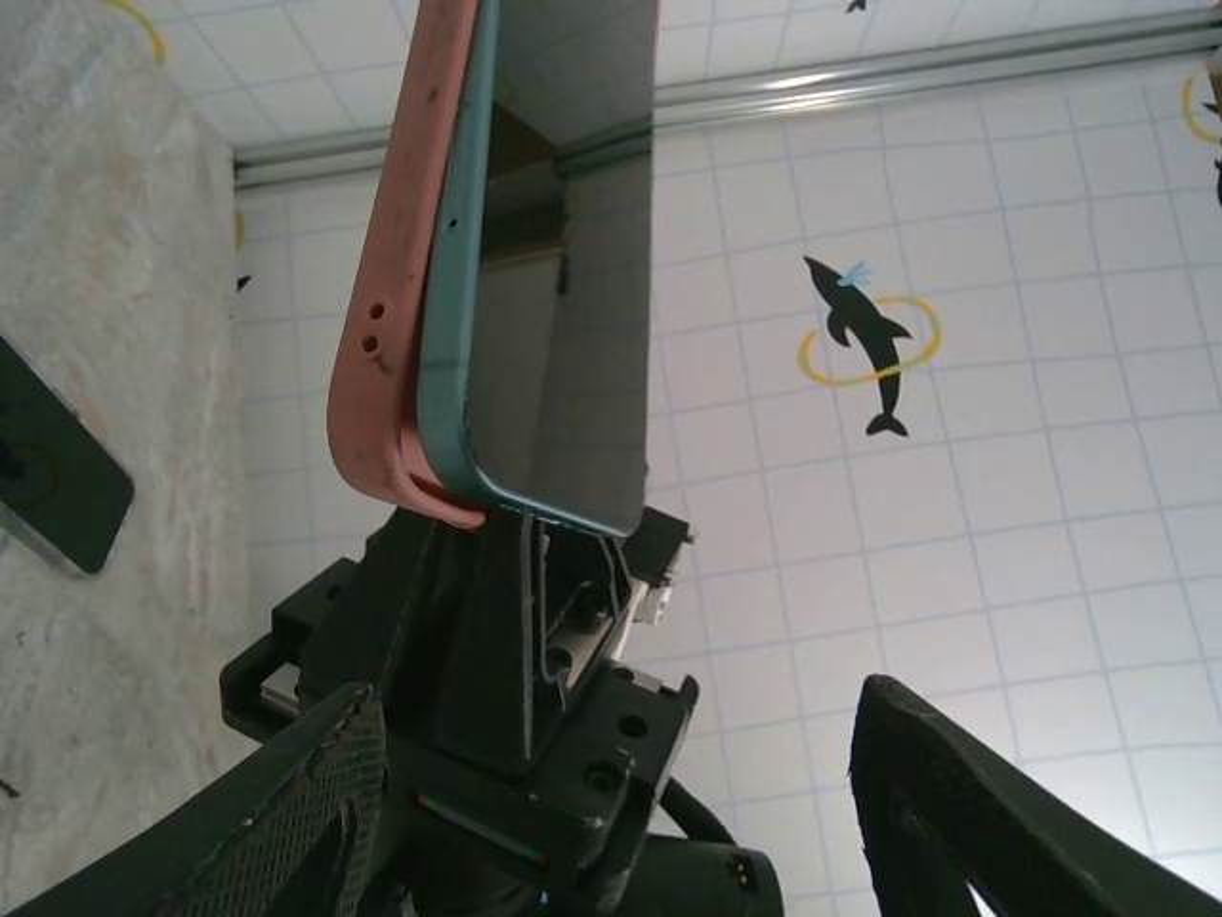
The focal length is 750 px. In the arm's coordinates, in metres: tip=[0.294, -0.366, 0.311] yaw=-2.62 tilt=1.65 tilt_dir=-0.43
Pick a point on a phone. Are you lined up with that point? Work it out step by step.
Phone: at (556, 268)
Spot straight below the gripper: left of the image
Error right in the image ≈ -0.069 m (as if seen from straight overhead; perspective puts the point's pixel right of the landing spot)
Error up in the image ≈ 0.018 m
Image right, in the arm's axes = (cos(yaw), sin(yaw)) = (cos(-2.62), sin(-2.62)) = (-0.867, -0.498)
Image up, in the arm's axes = (-sin(yaw), cos(yaw)) = (0.498, -0.867)
Move = error right × image right + error up × image up = -0.069 × (-0.867, -0.498) + 0.018 × (0.498, -0.867) = (0.069, 0.019) m
Goal = tip + move = (0.294, -0.366) + (0.069, 0.019) = (0.363, -0.347) m
Length of the move = √(0.069² + 0.019²) = 0.072 m
Lined up (within 0.02 m)? 0.072 ≥ 0.02, so no
